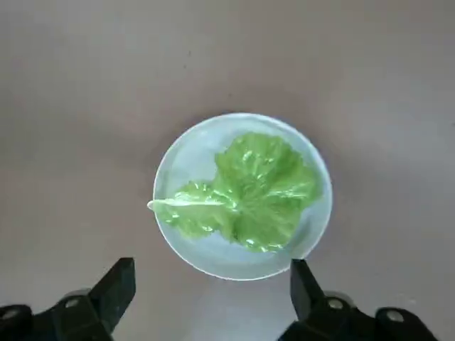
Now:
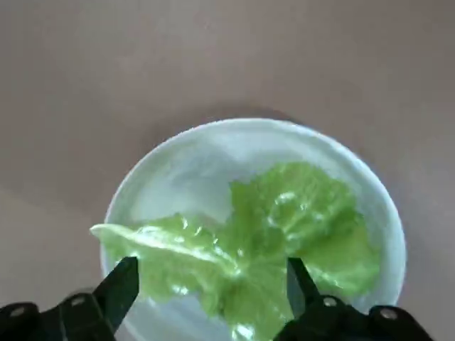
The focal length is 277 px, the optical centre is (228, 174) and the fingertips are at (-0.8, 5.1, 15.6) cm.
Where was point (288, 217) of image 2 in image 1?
[253, 165]
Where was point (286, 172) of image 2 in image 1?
[243, 141]
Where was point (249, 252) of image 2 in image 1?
[239, 192]
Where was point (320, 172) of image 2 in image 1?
[262, 135]
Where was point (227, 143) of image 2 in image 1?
[206, 134]
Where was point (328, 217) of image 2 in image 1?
[275, 158]
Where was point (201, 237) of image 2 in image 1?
[207, 190]
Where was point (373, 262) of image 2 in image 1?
[311, 177]
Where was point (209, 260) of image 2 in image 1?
[217, 204]
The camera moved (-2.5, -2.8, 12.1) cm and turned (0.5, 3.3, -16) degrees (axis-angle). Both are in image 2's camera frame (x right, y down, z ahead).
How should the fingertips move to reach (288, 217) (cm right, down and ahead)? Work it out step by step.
In image 1: (253, 165)
Lens distortion: small
Without the rotation = (253, 165) rotated by (-0.5, -3.3, 16) degrees = (238, 172)
Parallax in x = 238 - 288 = -50 px
Pixels from centre = 238 - 228 = 10 px
Depth = (focal length * move right - pixels from centre * move ahead) / parallax = (277 * (-2.5) - 10 * 12.1) / (-50) = (-692.5 - 121) / (-50) = -813.5 / (-50) = 16.3 cm
Right of the camera = (x - centre x) * depth / focal length = (288 - 228) * 16.3 / 277 = 3.5 cm
Down from the camera = (y - centre y) * depth / focal length = (217 - 174) * 16.3 / 277 = 2.5 cm
From the fingertips = (right, down, depth) - fingertips = (3.5, 2.5, 16.3) - (-0.8, 5.1, 15.6) = (4.3, -2.6, 0.7) cm
Is that point where the fingertips would close? no
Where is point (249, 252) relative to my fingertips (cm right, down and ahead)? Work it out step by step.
In image 1: (239, 192)
Lens distortion: small
Without the rotation = (239, 192) rotated by (-0.5, -3.3, 16) degrees = (218, 195)
Parallax in y = 195 - 252 = -57 px
Pixels from centre = 195 - 174 = 21 px
Depth = (focal length * move down - pixels from centre * move ahead) / parallax = (277 * (-2.8) - 21 * 12.1) / (-57) = (-775.6 - 254.1) / (-57) = -1029.7 / (-57) = 18.1 cm
Right of the camera = (x - centre x) * depth / focal length = (249 - 228) * 18.1 / 277 = 1.4 cm
Down from the camera = (y - centre y) * depth / focal length = (252 - 174) * 18.1 / 277 = 5.1 cm
From the fingertips = (right, down, depth) - fingertips = (1.4, 5.1, 18.1) - (-0.8, 5.1, 15.6) = (2.2, 0.0, 2.5) cm
Is that point where the fingertips would close? no
